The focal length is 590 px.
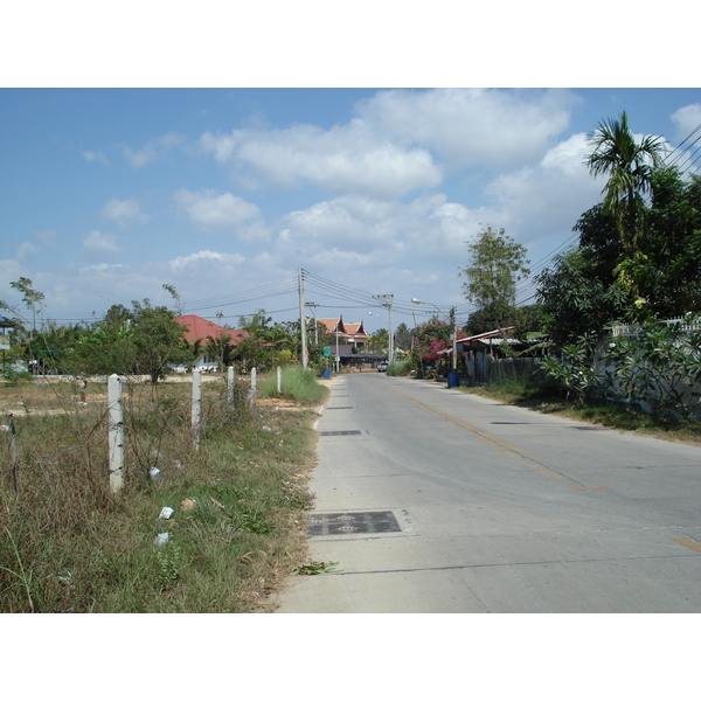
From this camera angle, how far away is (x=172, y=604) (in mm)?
4215

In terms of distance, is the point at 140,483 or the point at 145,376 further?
the point at 145,376

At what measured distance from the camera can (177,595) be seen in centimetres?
432

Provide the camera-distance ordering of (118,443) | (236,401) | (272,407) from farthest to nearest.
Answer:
(272,407) > (236,401) > (118,443)

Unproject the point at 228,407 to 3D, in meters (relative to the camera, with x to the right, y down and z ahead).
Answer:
(-2.49, 1.16, 12.12)

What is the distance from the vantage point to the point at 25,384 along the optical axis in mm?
7086

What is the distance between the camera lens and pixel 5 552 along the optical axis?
13.4ft

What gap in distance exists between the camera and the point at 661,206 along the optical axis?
19234 millimetres

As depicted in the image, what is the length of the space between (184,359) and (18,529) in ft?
83.5

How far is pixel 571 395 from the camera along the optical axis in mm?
20500

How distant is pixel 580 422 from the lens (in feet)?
53.7

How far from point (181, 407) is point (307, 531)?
12.0 feet

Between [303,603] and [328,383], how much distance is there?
145 feet

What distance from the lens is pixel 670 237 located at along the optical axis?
18.9 metres

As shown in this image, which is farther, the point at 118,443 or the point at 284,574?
the point at 118,443

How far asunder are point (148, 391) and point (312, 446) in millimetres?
5170

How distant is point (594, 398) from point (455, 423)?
5028 millimetres

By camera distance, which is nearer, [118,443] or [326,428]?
[118,443]

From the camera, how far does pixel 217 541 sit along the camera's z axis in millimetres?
5383

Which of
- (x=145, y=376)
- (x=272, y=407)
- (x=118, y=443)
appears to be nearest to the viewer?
(x=118, y=443)

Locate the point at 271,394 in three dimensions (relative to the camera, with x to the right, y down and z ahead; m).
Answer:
(-3.38, 1.88, 25.44)

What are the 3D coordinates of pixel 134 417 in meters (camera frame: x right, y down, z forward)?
(-2.66, 0.83, 7.31)

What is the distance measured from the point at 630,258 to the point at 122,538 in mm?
18352
